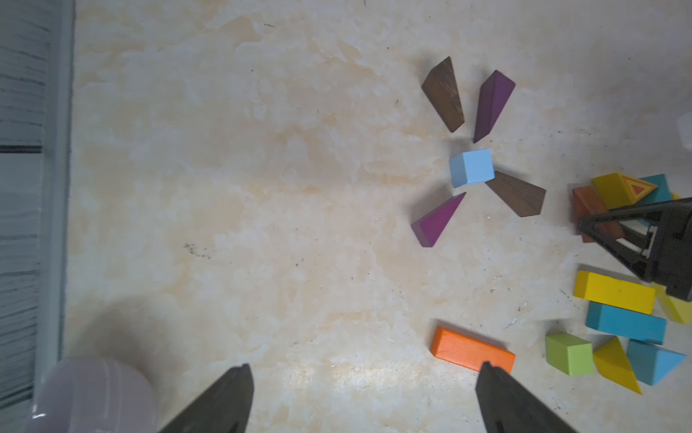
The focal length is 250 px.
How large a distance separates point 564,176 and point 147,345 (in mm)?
478

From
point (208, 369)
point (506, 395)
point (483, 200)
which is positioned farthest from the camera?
point (483, 200)

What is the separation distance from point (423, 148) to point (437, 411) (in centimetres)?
26.8

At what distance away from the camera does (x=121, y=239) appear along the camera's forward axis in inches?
10.02

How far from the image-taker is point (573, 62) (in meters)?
0.30

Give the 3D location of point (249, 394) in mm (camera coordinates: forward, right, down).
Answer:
(91, -35, 61)

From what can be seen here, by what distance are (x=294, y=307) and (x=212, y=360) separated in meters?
0.09

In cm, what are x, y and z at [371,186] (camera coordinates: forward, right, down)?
(27.3, 2.8, -2.9)

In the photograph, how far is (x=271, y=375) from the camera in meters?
0.25

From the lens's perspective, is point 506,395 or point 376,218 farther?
point 376,218

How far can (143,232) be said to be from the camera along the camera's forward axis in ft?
0.84

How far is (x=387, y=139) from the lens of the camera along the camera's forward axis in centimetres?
27.8

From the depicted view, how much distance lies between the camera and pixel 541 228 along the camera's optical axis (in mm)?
281

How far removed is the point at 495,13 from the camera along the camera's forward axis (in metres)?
0.30

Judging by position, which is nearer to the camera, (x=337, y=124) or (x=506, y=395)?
(x=506, y=395)

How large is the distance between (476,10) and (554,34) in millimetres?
99

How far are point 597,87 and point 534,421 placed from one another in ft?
1.31

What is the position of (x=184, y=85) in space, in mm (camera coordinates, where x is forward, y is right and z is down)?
(268, -161, -122)

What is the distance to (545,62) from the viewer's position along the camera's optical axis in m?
0.30

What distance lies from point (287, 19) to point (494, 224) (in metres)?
0.30

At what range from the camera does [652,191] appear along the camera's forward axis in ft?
0.86

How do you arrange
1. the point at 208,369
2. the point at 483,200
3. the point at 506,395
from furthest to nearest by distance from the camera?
the point at 483,200
the point at 208,369
the point at 506,395

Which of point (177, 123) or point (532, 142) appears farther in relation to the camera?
point (532, 142)
